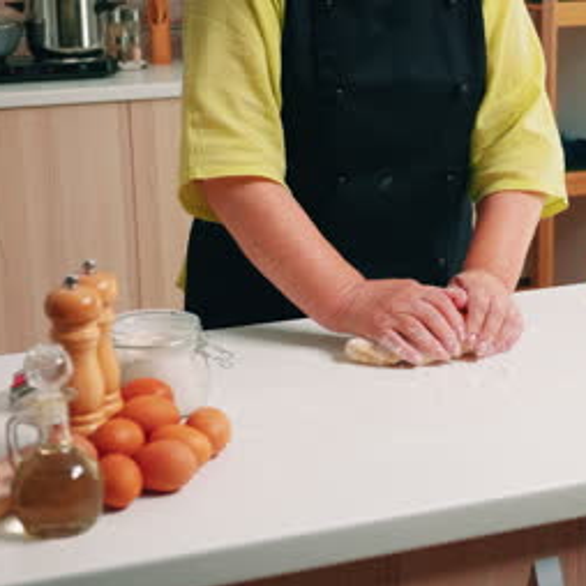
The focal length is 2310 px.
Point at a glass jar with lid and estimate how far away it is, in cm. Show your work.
Pixel: (167, 354)
Opposite edges: (116, 319), (208, 379)
Apparent size = √((208 − 116)² + (379 − 319)²) = 110 px
True size ≈ 12.0 cm
Distance from the camera = focal length × true size / apparent size = 2310 × 12.0 / 110 = 252.0 cm
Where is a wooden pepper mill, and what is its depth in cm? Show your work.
Pixel: (81, 349)
Opposite edges: (70, 275), (91, 432)
Apparent size = √((91 − 70)² + (432 − 275)²) = 158 px
True size ≈ 16.2 cm
Distance from the camera = focal length × true size / apparent size = 2310 × 16.2 / 158 = 236.8 cm
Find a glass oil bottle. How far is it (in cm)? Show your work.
Pixel: (51, 455)
Opposite edges: (40, 347), (61, 536)
Apparent size = √((61 − 40)² + (536 − 347)²) = 190 px
True size ≈ 18.3 cm
Distance from the camera = focal length × true size / apparent size = 2310 × 18.3 / 190 = 222.5 cm
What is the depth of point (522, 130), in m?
3.06
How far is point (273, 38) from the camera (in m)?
2.91
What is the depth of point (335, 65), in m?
3.00
